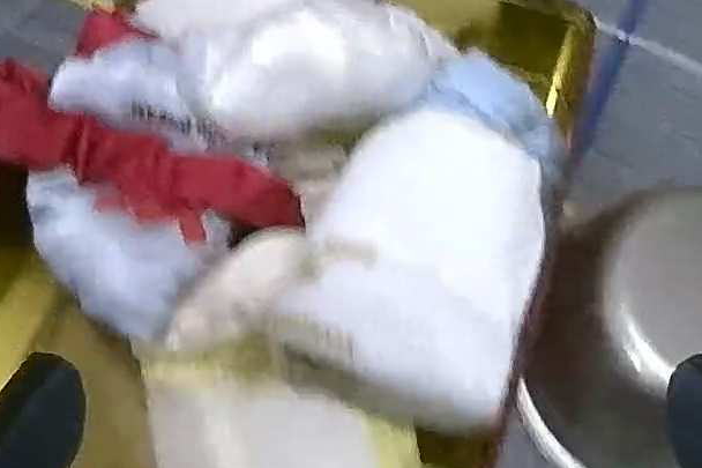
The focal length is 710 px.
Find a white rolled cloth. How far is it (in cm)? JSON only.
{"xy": [439, 259], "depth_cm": 17.5}
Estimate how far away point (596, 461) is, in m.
0.20
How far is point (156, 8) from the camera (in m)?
0.24
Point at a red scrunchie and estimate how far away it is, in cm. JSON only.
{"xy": [136, 165], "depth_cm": 20.6}
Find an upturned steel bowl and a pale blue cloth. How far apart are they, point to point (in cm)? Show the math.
Upturned steel bowl: pixel (697, 309), depth ≈ 19.7 cm
Pale blue cloth: pixel (503, 101), depth ≈ 22.7 cm
Offset in the image plane ≈ 8.5 cm
Depth offset = 22.7 − 19.7 = 3.0 cm
Straight-line distance = √(offset in the image plane² + depth offset²) = √(8.5² + 3.0²) = 9.0 cm
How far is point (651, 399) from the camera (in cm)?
18.6
